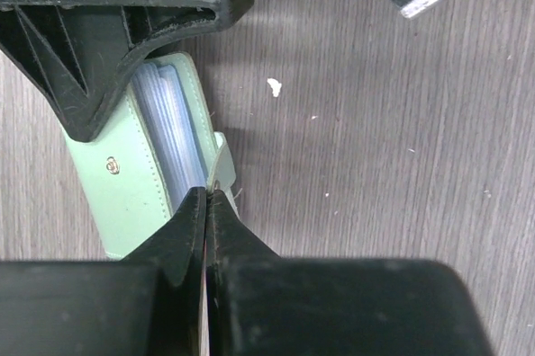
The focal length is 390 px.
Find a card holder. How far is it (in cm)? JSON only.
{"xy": [131, 174], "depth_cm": 18.2}
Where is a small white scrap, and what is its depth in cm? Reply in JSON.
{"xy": [274, 83], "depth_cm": 21.2}
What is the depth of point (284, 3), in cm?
20.4
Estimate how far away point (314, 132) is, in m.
0.215
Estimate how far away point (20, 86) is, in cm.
22.8
